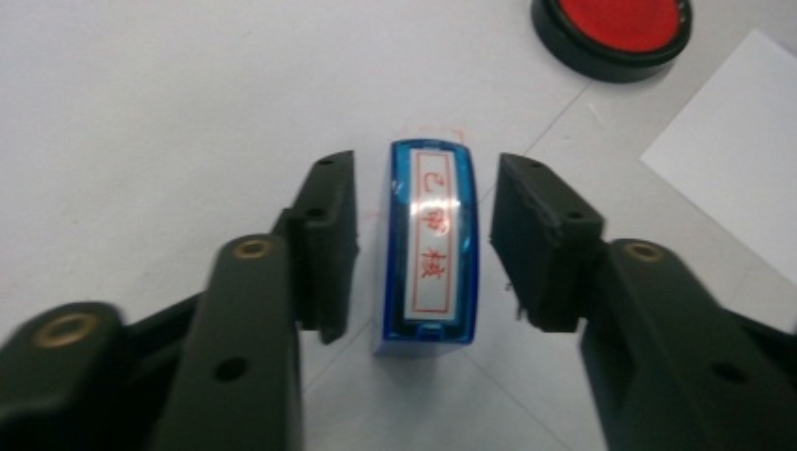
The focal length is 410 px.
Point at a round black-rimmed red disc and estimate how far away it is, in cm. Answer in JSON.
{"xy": [619, 40], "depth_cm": 16.9}
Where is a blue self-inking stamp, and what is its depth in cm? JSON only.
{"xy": [423, 322], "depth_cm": 9.3}
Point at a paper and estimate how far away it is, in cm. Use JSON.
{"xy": [722, 153], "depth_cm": 16.9}
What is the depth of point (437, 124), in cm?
16.1
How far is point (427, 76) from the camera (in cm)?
16.8
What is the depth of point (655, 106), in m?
0.174
